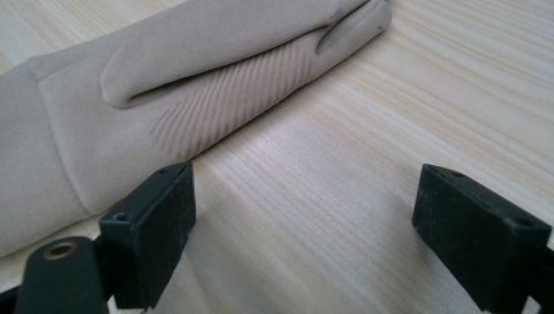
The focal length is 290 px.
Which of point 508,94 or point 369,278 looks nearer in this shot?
point 369,278

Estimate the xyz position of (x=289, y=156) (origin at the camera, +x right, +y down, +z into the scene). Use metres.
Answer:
(0.005, 0.000, 0.119)

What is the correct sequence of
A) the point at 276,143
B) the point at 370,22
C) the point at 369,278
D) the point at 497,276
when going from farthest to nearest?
the point at 370,22
the point at 276,143
the point at 369,278
the point at 497,276

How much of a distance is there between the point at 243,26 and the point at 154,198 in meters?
0.101

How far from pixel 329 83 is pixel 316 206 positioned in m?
0.063

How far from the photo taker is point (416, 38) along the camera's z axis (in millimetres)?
154

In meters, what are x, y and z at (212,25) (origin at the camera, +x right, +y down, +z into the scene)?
(-0.031, -0.063, 0.137)

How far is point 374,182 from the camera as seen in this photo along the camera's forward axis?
4.48 inches

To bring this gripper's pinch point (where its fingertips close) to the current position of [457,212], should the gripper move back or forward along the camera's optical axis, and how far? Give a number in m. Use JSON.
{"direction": "back", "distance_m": 0.040}

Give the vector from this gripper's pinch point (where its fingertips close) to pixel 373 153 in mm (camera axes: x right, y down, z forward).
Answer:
(32, -8, 7)

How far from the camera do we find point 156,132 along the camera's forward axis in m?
0.124

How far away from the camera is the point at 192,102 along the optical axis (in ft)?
0.430

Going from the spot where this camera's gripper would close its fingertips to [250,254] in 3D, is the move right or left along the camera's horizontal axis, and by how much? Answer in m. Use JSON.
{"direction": "left", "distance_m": 0.018}

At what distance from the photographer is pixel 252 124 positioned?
126 mm

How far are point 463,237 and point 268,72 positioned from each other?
100 millimetres

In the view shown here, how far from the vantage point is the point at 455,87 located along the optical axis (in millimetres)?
137

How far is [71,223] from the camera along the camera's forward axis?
0.360ft

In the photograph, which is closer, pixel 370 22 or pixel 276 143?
pixel 276 143

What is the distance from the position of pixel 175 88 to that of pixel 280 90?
1.97 inches

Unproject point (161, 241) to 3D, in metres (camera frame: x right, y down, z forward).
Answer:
(-0.028, 0.020, 0.068)

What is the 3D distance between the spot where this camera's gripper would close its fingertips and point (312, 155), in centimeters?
1.2

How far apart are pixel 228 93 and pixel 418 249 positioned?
100mm

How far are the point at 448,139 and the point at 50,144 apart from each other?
17.2 cm

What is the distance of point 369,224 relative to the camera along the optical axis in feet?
0.348

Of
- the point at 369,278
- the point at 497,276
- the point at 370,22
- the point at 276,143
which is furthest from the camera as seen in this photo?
the point at 370,22

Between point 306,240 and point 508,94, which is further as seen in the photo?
point 508,94

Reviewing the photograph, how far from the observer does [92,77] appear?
0.139m
